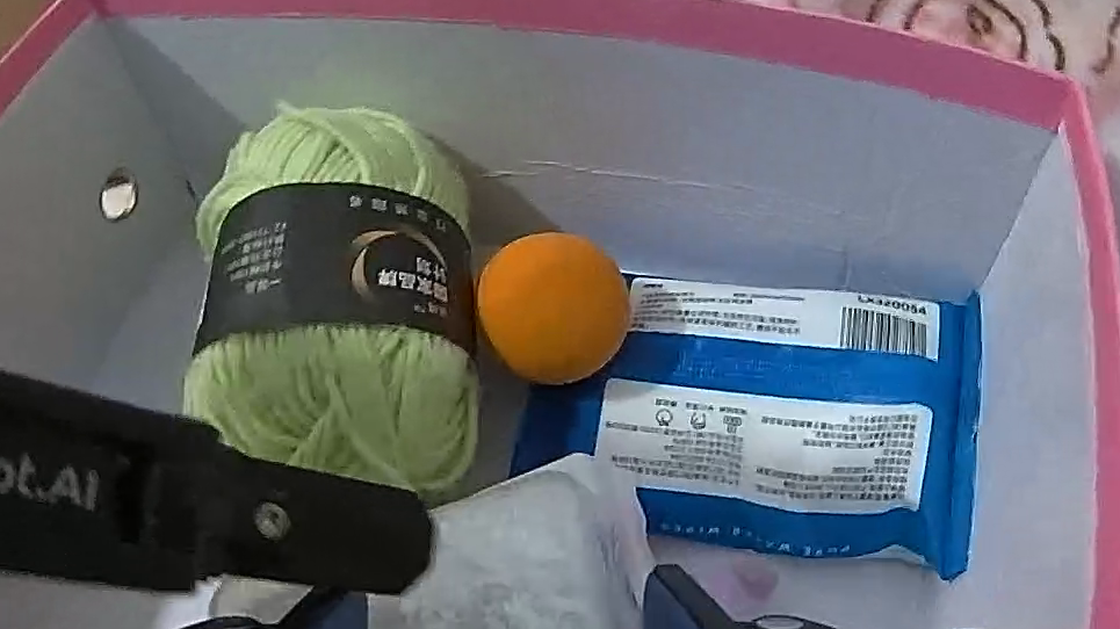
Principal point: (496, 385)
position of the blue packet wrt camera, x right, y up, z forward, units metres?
0.066, -0.007, 0.192

